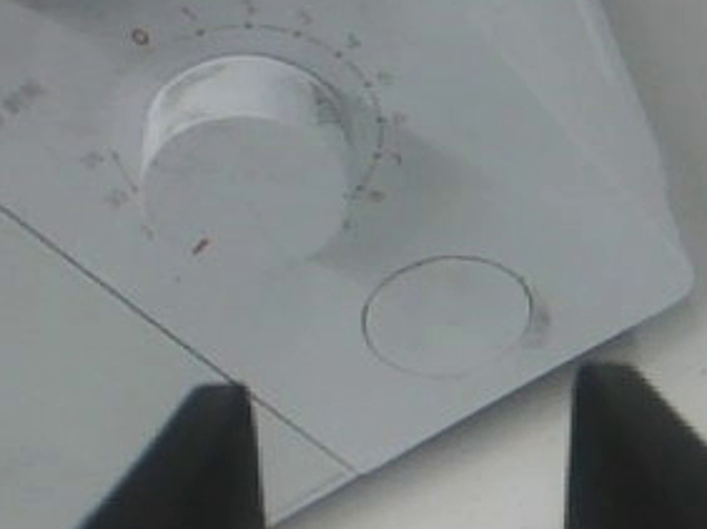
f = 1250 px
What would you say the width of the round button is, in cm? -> Side to side, the width of the round button is about 3.6cm.
